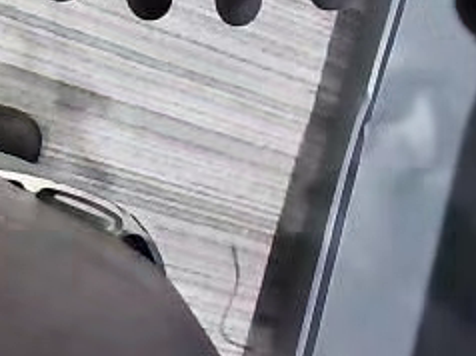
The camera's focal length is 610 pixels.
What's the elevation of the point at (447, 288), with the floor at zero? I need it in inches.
5.0 inches
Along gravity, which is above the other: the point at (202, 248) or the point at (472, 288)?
the point at (472, 288)
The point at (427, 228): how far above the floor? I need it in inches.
4.9 inches
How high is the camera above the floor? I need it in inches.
23.3 inches
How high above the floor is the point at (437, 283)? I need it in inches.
5.0 inches
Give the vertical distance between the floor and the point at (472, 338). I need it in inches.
5.1 inches
